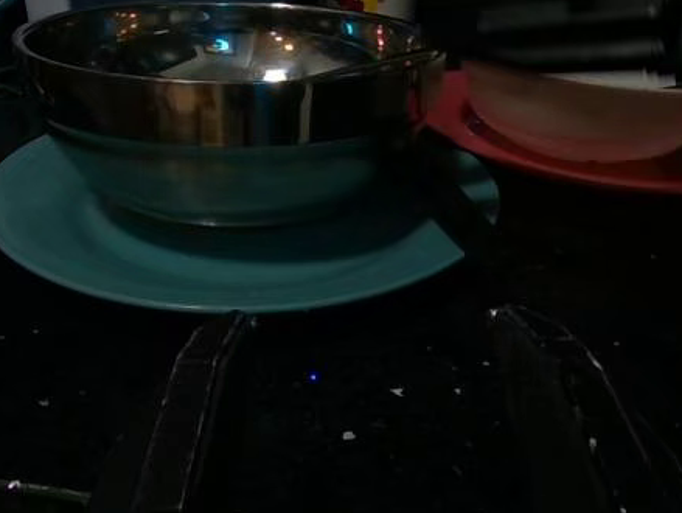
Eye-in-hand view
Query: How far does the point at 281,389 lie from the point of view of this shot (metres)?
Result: Close to 0.183 metres.
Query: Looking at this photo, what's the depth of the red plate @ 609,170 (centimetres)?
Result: Roughly 31.7 centimetres.
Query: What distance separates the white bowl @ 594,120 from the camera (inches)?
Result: Looks like 12.1 inches.
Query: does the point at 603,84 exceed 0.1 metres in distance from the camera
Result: yes
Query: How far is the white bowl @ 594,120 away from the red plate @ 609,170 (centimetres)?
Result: Just about 2.7 centimetres.
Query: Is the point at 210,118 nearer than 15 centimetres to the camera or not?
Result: no
